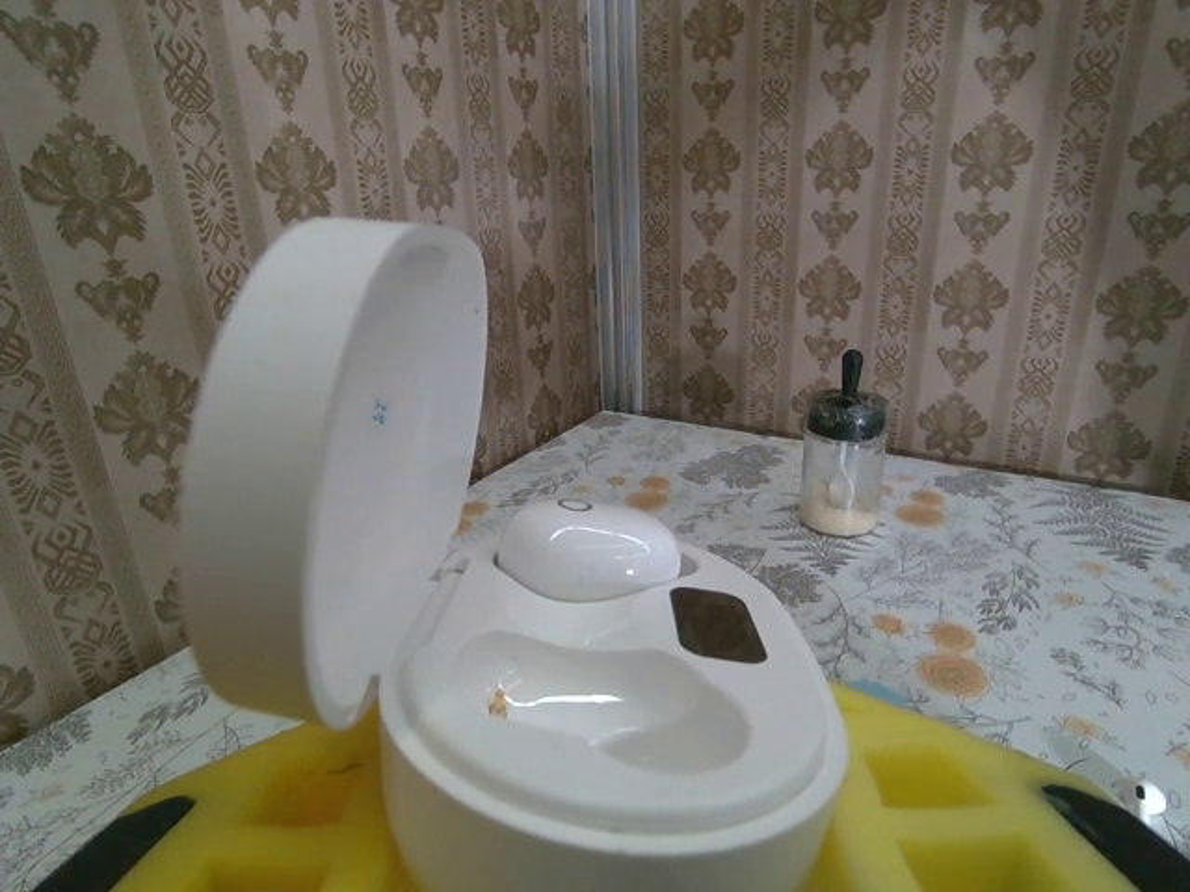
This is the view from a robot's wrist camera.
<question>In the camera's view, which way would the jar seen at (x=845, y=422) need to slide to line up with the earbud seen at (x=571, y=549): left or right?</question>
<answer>Left.</answer>
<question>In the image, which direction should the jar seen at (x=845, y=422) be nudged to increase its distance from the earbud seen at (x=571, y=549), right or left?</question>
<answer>Right.</answer>
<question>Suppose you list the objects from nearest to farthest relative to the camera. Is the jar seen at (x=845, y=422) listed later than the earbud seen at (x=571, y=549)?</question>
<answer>Yes.</answer>
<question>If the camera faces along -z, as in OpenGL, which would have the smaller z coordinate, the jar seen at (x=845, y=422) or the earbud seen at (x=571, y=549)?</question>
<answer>The jar.</answer>
